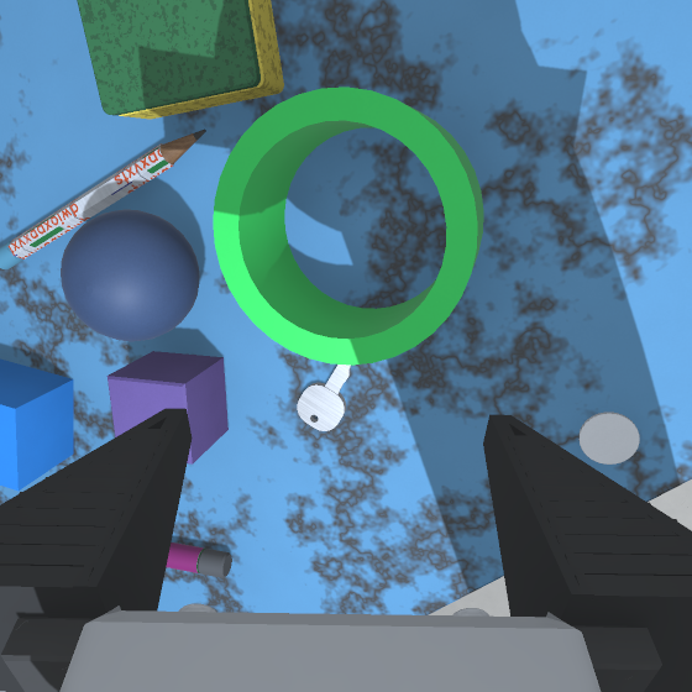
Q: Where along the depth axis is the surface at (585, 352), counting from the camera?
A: 24.5 cm
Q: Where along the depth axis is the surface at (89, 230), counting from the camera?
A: 23.6 cm
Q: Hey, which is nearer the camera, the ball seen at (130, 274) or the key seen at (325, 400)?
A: the ball
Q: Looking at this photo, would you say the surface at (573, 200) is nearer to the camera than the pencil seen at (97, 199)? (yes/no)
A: yes
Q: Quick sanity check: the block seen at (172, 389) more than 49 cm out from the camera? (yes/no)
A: no
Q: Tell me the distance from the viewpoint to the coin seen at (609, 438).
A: 25.1 cm
